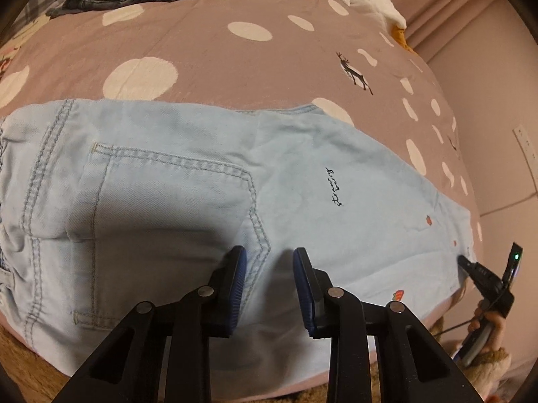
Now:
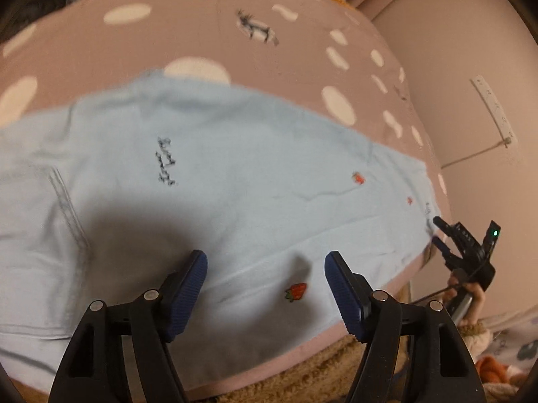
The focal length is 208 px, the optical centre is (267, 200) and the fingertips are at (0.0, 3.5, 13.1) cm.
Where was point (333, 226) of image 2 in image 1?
[417, 253]
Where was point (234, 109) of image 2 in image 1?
[369, 155]
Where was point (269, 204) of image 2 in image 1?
[389, 230]
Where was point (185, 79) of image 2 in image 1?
[343, 124]
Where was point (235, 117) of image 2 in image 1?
[368, 161]
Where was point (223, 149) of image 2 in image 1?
[366, 186]
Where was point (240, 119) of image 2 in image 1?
[370, 163]
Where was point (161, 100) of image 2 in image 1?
[329, 137]
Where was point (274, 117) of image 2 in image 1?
[390, 167]
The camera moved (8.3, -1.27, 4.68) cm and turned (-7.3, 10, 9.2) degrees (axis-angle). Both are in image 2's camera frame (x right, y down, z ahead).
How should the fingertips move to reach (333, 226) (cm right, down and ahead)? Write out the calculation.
Same point in image 1: (417, 253)
Lens distortion: too large to triangulate
Estimated depth ~ 17.2 cm
Right of the camera ~ 5.6 cm
Down from the camera ~ 2.2 cm
From the fingertips = (right, down, depth) - fingertips = (5.6, 2.2, 17.2) - (0.0, 3.5, 13.1) = (5.6, -1.3, 4.1) cm
Would the fingertips close on that exact spot? no
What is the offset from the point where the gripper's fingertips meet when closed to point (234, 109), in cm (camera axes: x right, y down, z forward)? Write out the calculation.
Same point in image 1: (369, 155)
Lens distortion: too large to triangulate
Estimated depth ~ 13.9 cm
Right of the camera ~ -2.4 cm
Down from the camera ~ -6.6 cm
From the fingertips = (right, down, depth) - fingertips = (-2.4, -6.6, 13.9) - (0.0, 3.5, 13.1) = (-2.4, -10.1, 0.8) cm
Would the fingertips close on that exact spot? no
